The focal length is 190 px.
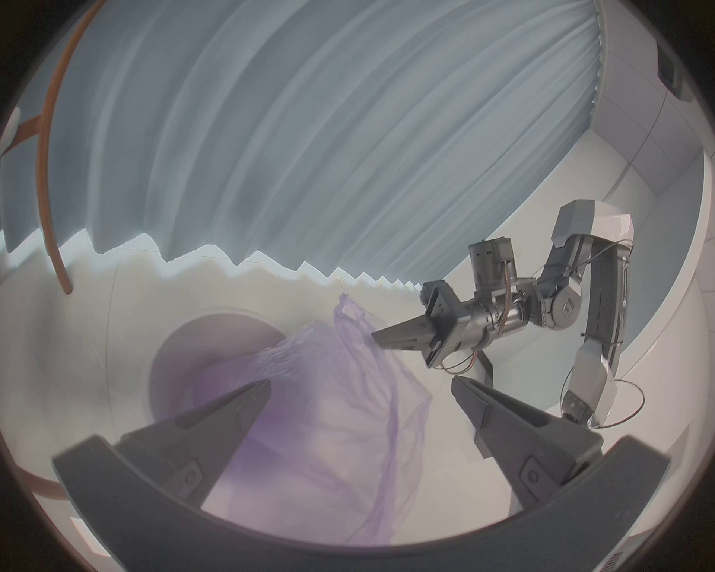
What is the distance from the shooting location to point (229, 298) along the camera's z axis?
0.508 metres

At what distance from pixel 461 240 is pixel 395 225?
0.771m

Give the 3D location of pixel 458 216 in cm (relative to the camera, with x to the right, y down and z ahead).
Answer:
(60.0, -41.7, 102.6)

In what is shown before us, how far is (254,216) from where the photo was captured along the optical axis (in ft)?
1.578

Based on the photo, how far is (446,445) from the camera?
635 millimetres

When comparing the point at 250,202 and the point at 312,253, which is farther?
the point at 312,253

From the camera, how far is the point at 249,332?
0.919 ft

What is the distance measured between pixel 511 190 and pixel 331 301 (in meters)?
1.496

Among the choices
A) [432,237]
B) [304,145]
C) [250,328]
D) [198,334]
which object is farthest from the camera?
[432,237]

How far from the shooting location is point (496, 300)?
203 millimetres

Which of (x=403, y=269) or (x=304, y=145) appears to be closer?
(x=304, y=145)

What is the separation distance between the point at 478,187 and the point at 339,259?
2.818ft

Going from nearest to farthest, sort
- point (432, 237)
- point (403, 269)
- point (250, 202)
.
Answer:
1. point (250, 202)
2. point (432, 237)
3. point (403, 269)

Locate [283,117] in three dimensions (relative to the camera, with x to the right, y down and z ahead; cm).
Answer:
(-17.7, -40.8, 35.3)

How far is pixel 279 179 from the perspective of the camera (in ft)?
1.404

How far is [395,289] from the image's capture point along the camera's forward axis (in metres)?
1.411

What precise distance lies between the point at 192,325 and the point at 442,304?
0.975 feet

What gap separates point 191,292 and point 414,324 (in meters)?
0.563

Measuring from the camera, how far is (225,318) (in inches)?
9.53

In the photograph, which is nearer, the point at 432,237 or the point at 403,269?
the point at 432,237

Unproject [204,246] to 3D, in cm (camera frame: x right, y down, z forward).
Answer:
(-49.6, -13.1, 51.9)

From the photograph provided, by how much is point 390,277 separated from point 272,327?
104.9 centimetres

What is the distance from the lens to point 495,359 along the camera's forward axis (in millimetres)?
1598
